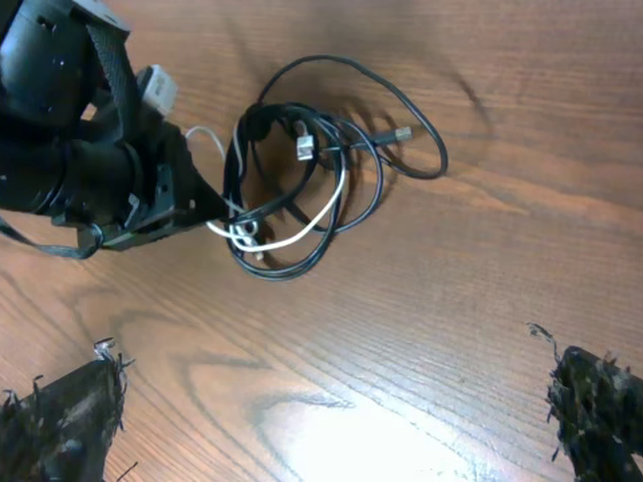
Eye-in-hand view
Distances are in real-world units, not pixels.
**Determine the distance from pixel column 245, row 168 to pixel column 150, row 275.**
168 mm

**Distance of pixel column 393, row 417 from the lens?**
326 mm

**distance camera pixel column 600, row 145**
298 mm

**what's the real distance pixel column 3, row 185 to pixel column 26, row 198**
14 mm

